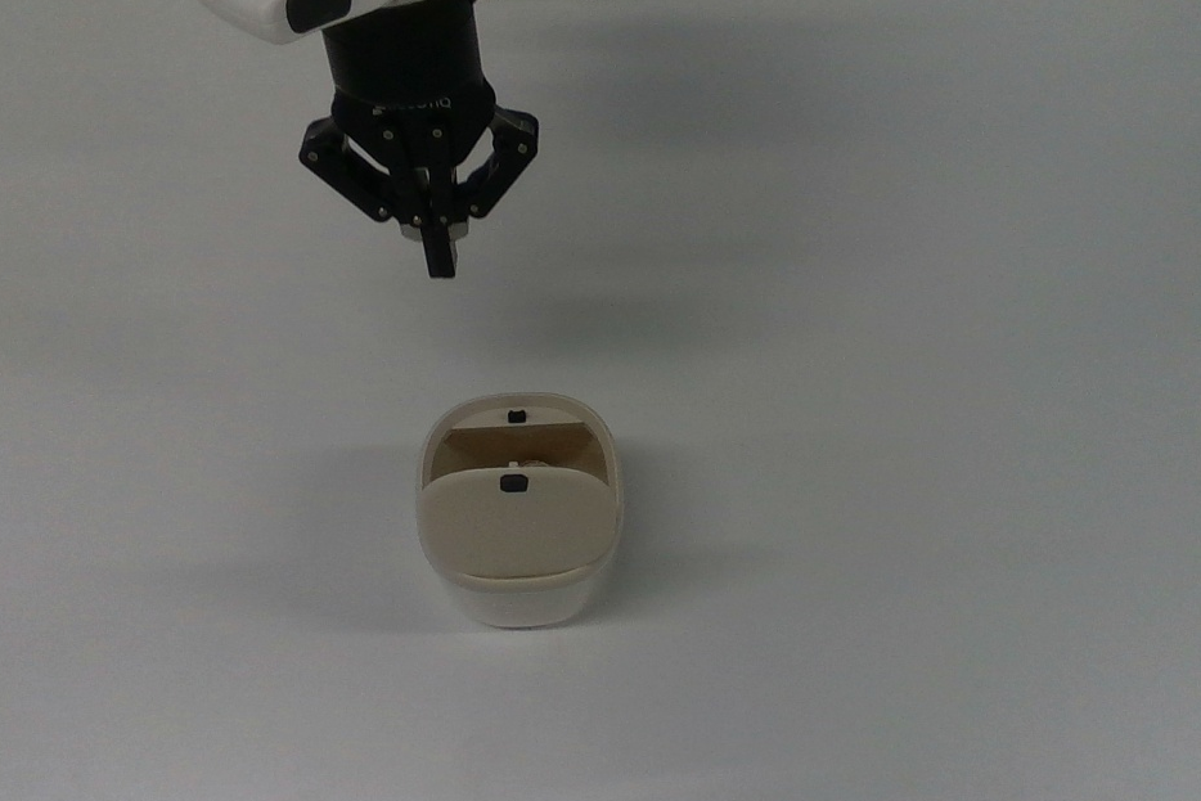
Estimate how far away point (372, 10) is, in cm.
54.5
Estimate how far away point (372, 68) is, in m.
0.55
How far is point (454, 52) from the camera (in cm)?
55.5
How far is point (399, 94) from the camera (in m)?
0.56
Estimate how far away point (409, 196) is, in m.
0.63
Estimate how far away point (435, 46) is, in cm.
54.4
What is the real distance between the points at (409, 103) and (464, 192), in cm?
8.4
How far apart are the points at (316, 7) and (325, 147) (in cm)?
12.6
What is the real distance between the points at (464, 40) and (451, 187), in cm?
8.8
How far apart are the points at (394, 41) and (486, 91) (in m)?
0.08
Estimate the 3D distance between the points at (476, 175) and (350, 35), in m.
0.12
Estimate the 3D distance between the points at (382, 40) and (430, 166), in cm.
8.7
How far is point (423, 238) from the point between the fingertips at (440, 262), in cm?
2.9
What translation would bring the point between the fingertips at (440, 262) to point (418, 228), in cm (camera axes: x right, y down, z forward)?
-0.8, -1.7, -3.2
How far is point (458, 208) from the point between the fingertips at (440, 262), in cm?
4.8
